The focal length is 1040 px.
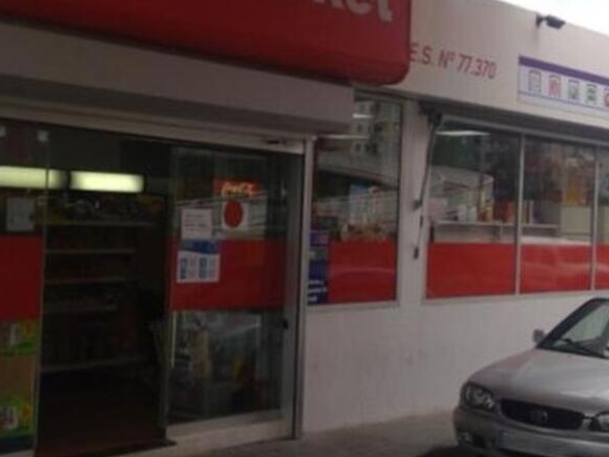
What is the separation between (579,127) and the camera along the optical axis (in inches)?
498

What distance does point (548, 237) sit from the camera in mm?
12687

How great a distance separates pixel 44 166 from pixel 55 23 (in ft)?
5.02

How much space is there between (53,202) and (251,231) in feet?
6.79

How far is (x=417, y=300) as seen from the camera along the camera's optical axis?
10.5 metres

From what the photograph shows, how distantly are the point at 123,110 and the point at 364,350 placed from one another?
151 inches

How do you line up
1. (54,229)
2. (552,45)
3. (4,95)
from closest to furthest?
(4,95)
(54,229)
(552,45)

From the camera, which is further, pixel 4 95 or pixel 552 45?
pixel 552 45

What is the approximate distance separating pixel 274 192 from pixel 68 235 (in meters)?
2.23

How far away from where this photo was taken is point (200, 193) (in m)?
8.43

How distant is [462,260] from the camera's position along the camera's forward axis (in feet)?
36.5

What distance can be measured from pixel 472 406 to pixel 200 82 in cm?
318

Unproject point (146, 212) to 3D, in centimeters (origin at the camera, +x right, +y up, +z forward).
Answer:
(-160, 16, 1044)

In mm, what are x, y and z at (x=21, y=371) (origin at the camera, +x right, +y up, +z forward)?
(-2003, -1010, 7313)

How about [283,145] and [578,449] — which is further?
[283,145]

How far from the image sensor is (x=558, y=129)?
1244 centimetres

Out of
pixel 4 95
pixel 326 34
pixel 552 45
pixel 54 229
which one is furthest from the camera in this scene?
pixel 552 45

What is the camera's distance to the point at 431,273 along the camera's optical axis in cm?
1067

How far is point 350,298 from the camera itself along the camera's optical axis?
9718mm

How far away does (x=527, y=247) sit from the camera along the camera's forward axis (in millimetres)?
12274

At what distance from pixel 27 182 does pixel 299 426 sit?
3.31 metres

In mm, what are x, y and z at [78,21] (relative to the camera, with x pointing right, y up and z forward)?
(-1430, 1309, 6483)

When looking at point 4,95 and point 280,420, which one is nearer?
point 4,95
